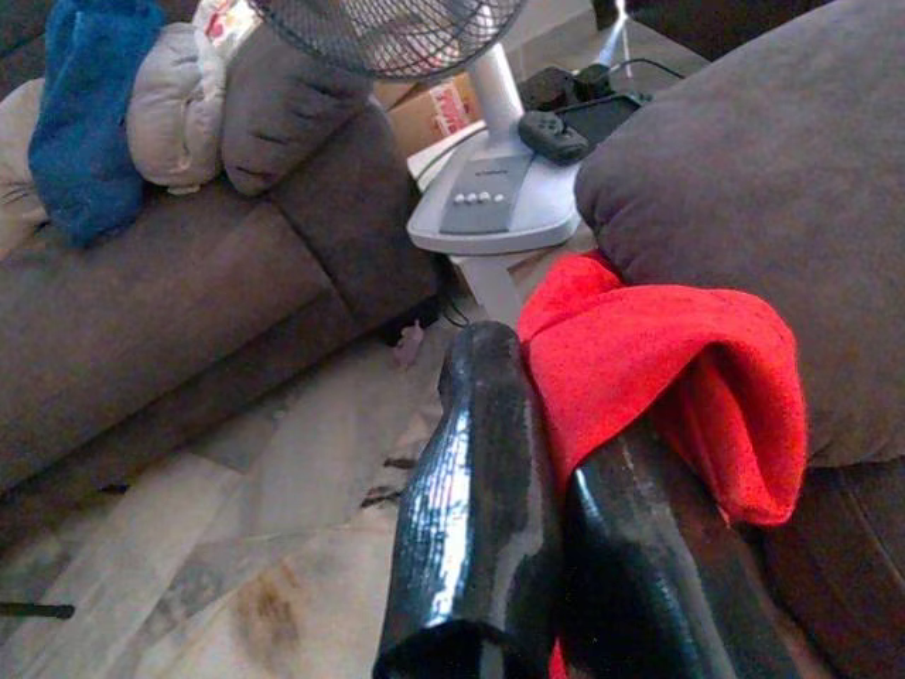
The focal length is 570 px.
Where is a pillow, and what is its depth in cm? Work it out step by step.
Pixel: (174, 116)
Edges: (131, 103), (221, 110)
Apparent size = √((221 − 131)² + (110 − 103)²) = 90 px
Real size ≈ 14.0 cm
Distance = focal length × real size / apparent size = 570 × 14.0 / 90 = 88.7 cm
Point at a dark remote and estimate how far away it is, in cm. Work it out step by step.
Pixel: (545, 133)
Edges: (541, 155), (563, 122)
Apparent size = √((563 − 541)² + (155 − 122)²) = 40 px
Real size ≈ 4.7 cm
Distance = focal length × real size / apparent size = 570 × 4.7 / 40 = 67.0 cm
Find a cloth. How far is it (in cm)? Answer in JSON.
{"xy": [89, 183], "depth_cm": 90.3}
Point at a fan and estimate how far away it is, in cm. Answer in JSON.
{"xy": [498, 198], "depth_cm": 71.6}
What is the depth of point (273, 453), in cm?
113.2
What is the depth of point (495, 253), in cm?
71.7
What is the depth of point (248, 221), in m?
0.921
